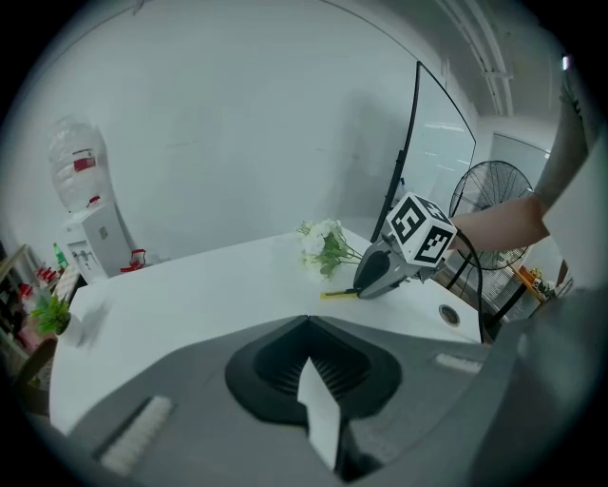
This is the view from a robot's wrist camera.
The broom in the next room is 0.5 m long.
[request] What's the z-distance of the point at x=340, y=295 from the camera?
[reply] ~27.9 centimetres
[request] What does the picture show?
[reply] It shows a gripper's fisheye view of a white table with white flowers, where a person holds a second gripper.
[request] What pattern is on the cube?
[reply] The cube has black-and-white square markers on its faces.
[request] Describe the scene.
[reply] A wide-angle view looks over a white table from behind a dark gripper, with white flowers and a small potted plant on the table. A person's arm reaches in from the right with another gripper that carries a cube of black-and-white markers. A water dispenser stands at the left by a plain wall, and a large black fan is at the right.
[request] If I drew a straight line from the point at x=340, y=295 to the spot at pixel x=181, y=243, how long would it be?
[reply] ~98.0 centimetres
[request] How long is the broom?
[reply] The broom is 0.5 m long.
